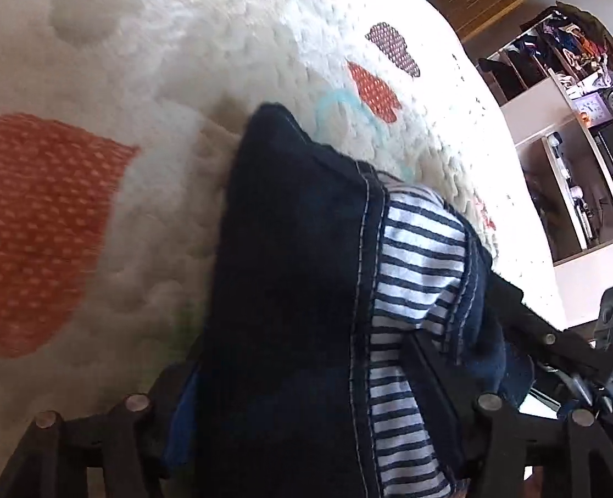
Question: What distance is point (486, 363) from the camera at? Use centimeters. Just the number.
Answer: 11.2

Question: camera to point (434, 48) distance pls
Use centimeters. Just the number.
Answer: 37.3

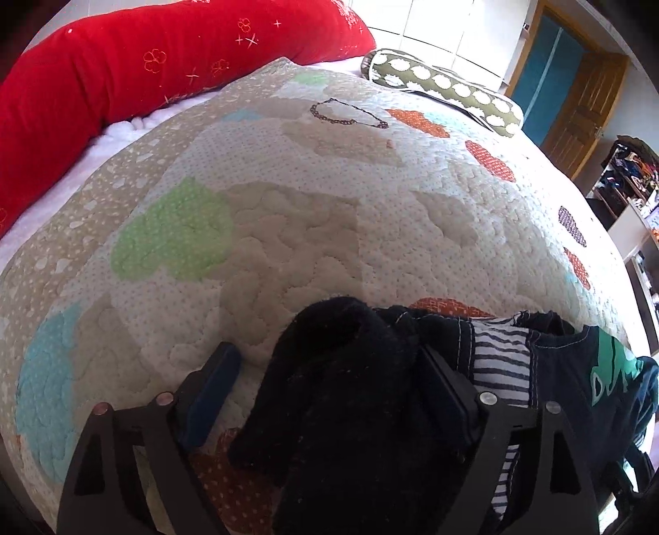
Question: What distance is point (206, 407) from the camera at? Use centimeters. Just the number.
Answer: 7.2

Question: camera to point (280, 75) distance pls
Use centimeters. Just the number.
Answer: 36.8

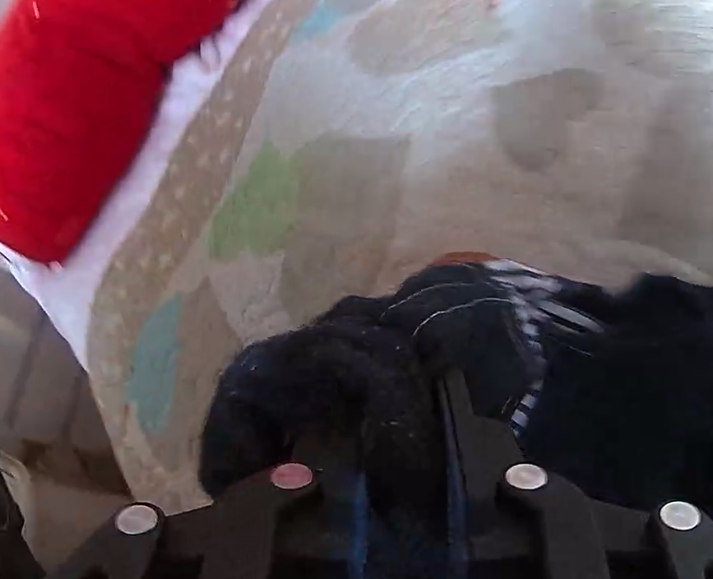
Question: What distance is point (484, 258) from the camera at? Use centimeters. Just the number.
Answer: 23.1

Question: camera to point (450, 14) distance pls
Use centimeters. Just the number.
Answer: 30.1

